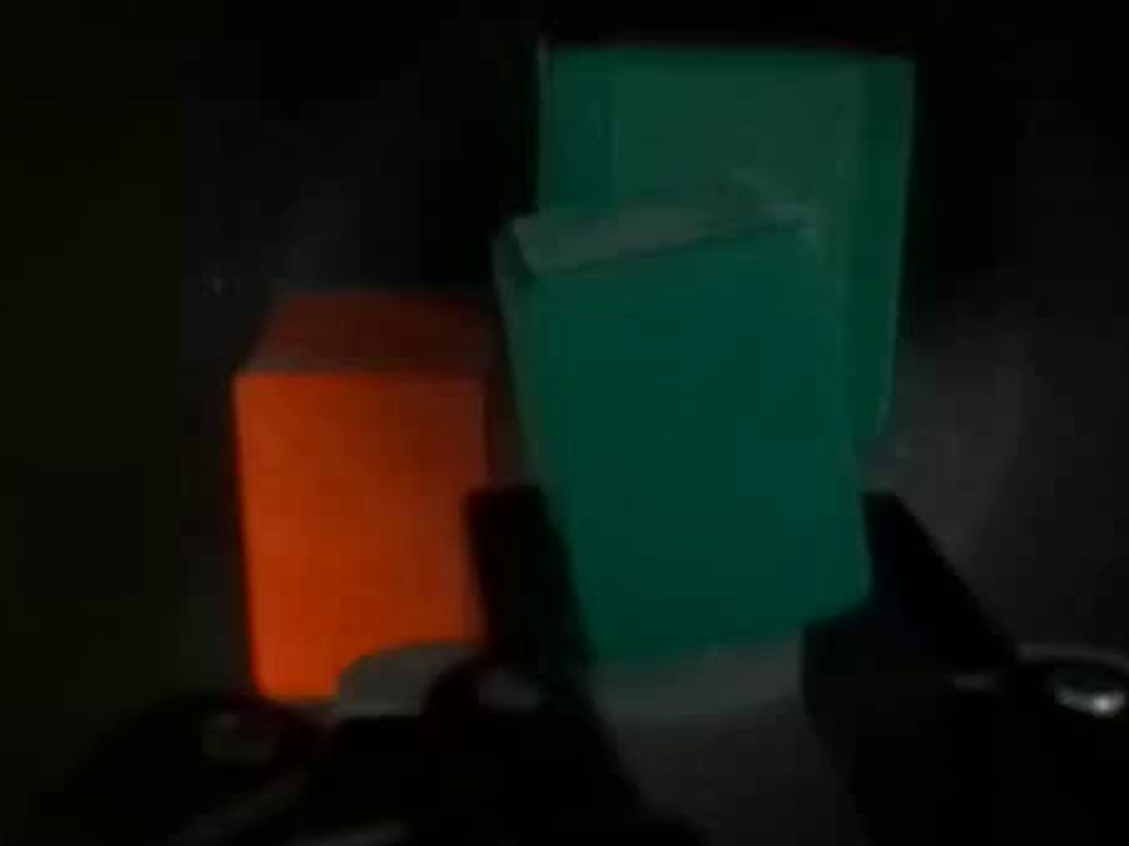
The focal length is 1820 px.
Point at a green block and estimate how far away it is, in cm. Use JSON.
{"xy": [671, 328], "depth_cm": 14.9}
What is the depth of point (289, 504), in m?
0.188
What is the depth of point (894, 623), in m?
0.147
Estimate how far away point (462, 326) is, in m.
0.201
